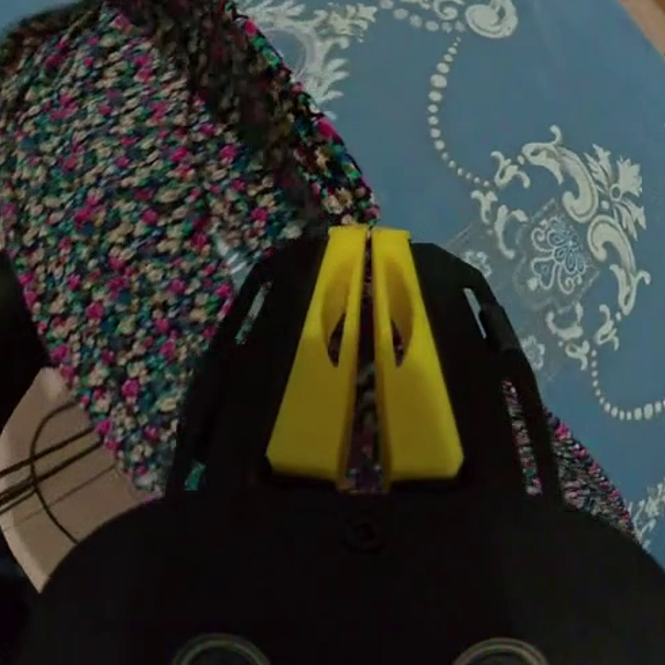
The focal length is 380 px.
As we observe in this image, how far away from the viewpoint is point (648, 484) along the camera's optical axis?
0.536 meters

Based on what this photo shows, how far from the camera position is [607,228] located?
50.7cm

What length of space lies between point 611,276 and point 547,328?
160 millimetres

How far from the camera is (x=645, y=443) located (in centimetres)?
53.0

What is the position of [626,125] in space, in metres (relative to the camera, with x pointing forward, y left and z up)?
(0.509, -0.561, 0.363)

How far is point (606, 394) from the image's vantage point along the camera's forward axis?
51.6 cm

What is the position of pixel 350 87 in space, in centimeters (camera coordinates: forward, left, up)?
(46.7, -2.0, 34.6)

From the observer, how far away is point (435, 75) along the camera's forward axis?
0.475m

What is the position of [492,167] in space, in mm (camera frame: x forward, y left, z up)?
(487, -235, 234)

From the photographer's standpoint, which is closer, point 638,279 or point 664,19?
point 638,279

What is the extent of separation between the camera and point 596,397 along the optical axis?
0.514m

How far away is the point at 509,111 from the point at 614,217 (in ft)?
0.838

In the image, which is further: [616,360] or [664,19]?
[664,19]

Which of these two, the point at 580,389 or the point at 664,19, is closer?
the point at 580,389

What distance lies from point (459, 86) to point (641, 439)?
67.7cm

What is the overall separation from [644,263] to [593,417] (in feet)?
0.926

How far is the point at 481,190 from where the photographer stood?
48.7 cm

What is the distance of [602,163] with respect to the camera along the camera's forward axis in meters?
0.503

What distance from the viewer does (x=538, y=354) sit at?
500mm

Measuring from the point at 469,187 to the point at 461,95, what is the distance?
155 mm

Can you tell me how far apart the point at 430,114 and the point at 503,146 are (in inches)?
4.92
